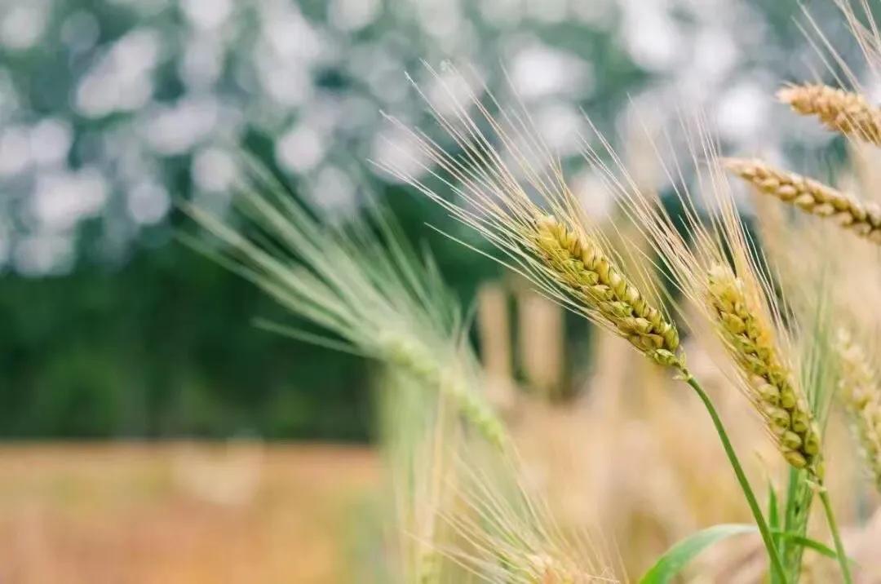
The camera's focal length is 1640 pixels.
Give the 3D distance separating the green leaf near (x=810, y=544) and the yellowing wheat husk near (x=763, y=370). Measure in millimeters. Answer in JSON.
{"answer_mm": 86}
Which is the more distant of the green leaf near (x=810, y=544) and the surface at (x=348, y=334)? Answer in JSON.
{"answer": "surface at (x=348, y=334)"}
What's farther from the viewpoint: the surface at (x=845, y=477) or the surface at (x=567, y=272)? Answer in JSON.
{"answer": "surface at (x=845, y=477)"}
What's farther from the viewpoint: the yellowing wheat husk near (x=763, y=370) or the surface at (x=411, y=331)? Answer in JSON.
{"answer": "surface at (x=411, y=331)"}
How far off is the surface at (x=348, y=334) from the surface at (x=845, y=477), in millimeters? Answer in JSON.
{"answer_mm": 286}
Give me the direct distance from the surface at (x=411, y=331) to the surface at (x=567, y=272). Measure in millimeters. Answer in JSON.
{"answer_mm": 257}
